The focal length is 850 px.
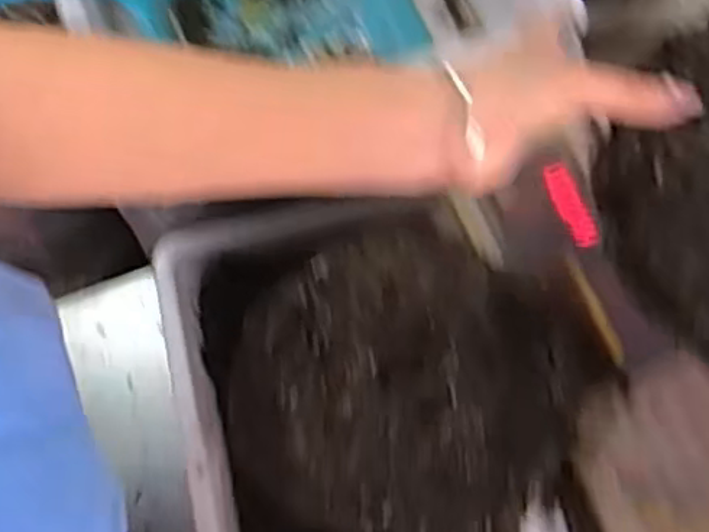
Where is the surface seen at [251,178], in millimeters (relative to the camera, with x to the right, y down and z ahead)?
(-50, -42, 406)

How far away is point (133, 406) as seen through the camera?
809 mm

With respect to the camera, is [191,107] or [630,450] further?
[630,450]

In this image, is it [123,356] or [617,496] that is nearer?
[617,496]

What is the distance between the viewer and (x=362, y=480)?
0.559 m

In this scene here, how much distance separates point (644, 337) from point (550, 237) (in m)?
0.093

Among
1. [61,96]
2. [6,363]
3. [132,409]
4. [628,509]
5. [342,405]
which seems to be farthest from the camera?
[132,409]

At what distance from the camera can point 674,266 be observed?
477 millimetres

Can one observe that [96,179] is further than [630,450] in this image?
No

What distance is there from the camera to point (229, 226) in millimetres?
752

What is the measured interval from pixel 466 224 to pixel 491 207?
2.2cm

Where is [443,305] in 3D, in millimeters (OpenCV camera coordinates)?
(58, 26, 581)

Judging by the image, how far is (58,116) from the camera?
0.388m

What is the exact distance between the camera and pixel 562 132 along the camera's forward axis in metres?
0.622

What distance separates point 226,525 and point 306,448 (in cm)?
19.0

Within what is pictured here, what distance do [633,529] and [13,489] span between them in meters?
0.470

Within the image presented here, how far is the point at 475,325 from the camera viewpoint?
57.9 cm

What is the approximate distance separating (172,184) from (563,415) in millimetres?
301

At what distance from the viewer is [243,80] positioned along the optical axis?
0.396m

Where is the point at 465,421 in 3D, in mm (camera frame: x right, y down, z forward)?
(70, 99, 570)

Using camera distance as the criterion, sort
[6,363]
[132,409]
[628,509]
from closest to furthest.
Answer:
[6,363] → [628,509] → [132,409]

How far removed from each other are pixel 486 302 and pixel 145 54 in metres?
0.291

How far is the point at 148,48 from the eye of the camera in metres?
0.393
